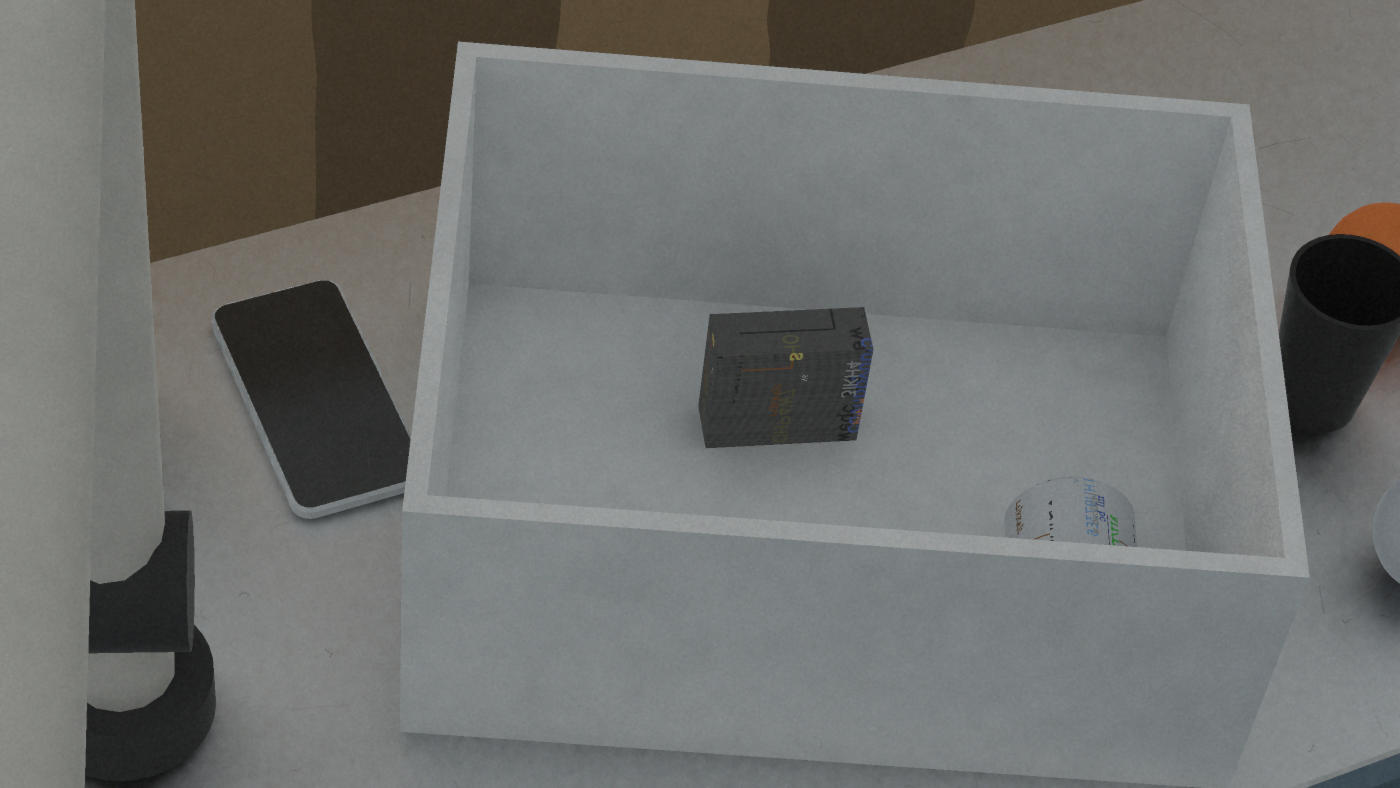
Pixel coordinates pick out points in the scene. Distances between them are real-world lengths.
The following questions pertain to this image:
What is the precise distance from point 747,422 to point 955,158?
0.172 m

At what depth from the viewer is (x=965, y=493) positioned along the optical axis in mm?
1571

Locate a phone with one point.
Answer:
(315, 397)

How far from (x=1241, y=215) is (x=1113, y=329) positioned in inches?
6.95

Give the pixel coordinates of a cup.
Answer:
[1327,345]

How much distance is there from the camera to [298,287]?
1.619 meters

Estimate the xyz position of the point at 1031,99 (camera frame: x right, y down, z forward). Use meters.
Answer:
(0.166, -0.148, 1.524)

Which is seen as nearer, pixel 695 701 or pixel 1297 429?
pixel 695 701

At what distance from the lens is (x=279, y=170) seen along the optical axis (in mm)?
2080

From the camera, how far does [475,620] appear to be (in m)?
1.381

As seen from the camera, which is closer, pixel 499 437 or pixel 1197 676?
pixel 1197 676

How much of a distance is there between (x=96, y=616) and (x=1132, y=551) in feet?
1.503

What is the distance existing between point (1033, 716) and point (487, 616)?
26.2cm

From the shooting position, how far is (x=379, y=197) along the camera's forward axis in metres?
2.144

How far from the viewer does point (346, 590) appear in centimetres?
150.2

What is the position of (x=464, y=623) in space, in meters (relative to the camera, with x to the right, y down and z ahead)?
(-0.107, 0.105, 1.383)

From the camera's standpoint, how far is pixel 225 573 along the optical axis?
1503 mm

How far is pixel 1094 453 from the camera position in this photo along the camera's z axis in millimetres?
1596
